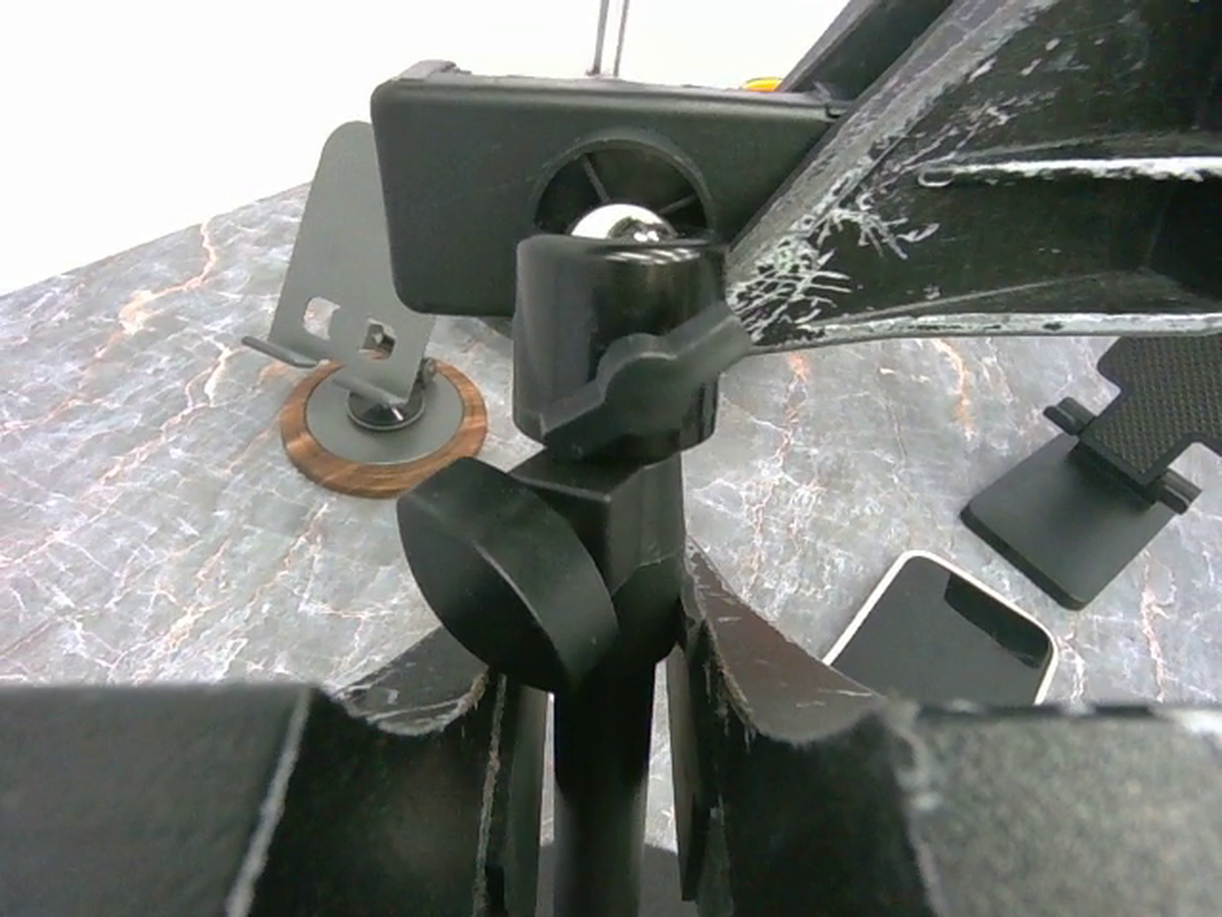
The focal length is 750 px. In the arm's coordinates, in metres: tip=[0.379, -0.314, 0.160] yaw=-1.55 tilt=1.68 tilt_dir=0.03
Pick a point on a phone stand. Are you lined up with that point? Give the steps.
Phone stand: pixel (1072, 516)
Where the gripper would land, going straight down: (613, 554)
Gap right in the picture ≈ 0.251 m
Gap up in the picture ≈ 0.157 m
Picture right, in the arm's axes = (cos(yaw), sin(yaw)) = (cos(-1.55), sin(-1.55)) = (0.021, -1.000)
Picture up, in the arm's axes = (-sin(yaw), cos(yaw)) = (1.000, 0.021)
Move = gap right × picture right + gap up × picture up = 0.251 × (0.021, -1.000) + 0.157 × (1.000, 0.021) = (0.162, -0.248) m
Target = tip + move = (0.379, -0.314) + (0.162, -0.248) = (0.541, -0.562) m
Length of the move = √(0.162² + (-0.248)²) = 0.296 m
Lined up (within 0.02 m)? 0.296 ≥ 0.02, so no
